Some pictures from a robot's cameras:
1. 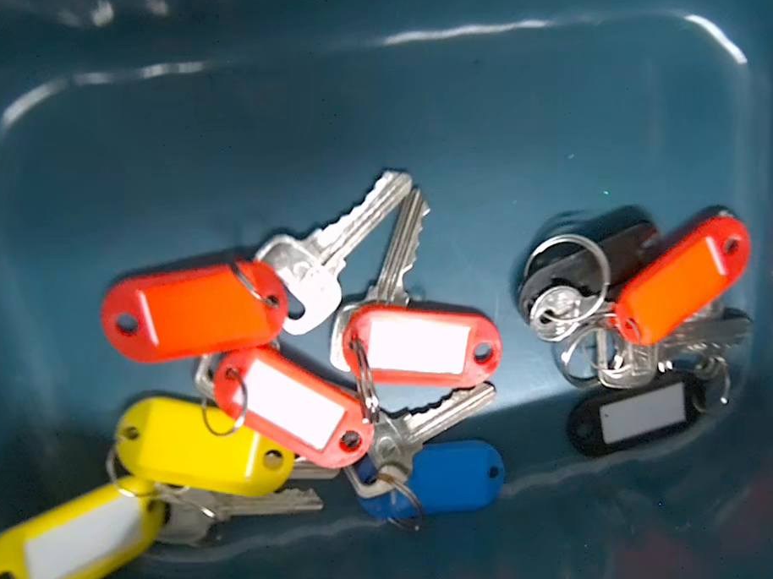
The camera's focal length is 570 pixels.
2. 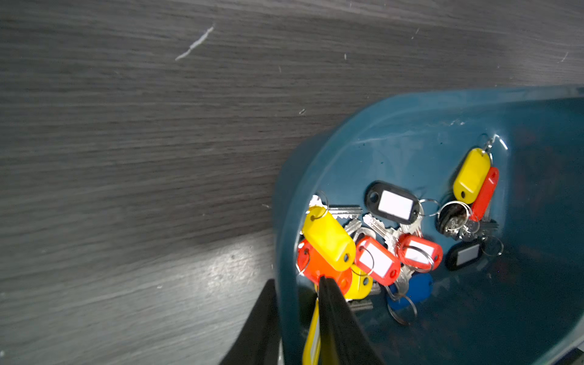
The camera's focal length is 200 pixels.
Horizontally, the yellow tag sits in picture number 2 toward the right.
